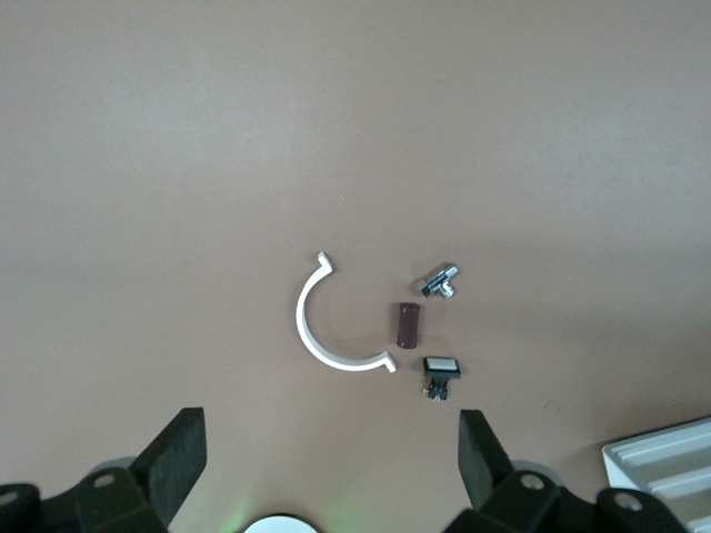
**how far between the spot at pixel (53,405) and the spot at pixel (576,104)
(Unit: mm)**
882 mm

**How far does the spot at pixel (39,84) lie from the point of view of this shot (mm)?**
567 mm

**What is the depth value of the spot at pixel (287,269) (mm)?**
615 mm

